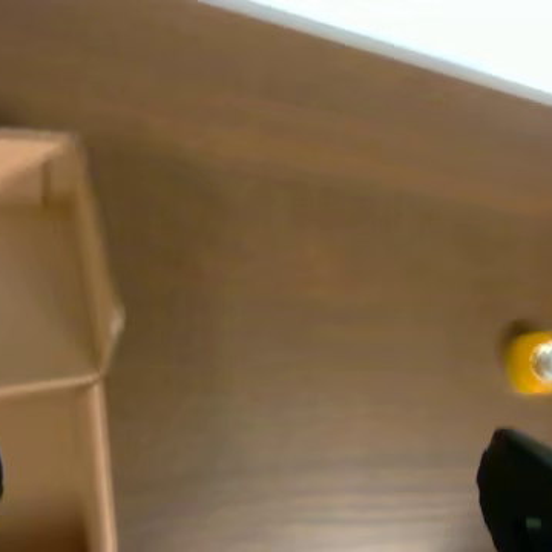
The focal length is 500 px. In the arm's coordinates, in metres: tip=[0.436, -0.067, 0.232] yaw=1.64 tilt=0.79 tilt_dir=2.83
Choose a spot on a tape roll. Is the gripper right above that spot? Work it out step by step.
Tape roll: at (538, 359)
Going straight down, the gripper lands at: (107, 423)
Offset right in the picture ≈ 0.368 m
Offset up in the picture ≈ 0.057 m
Picture right, in the arm's axes = (cos(yaw), sin(yaw)) = (cos(1.64), sin(1.64)) = (-0.069, 0.998)
Picture up, in the arm's axes = (-sin(yaw), cos(yaw)) = (-0.998, -0.069)
Move = offset right × picture right + offset up × picture up = 0.368 × (-0.069, 0.998) + 0.057 × (-0.998, -0.069) = (-0.082, 0.363) m
Goal = tip + move = (0.436, -0.067) + (-0.082, 0.363) = (0.354, 0.296) m
Distance to move = √((-0.082)² + 0.363²) = 0.372 m
Lined up (within 0.02 m)? 0.372 ≥ 0.02, so no
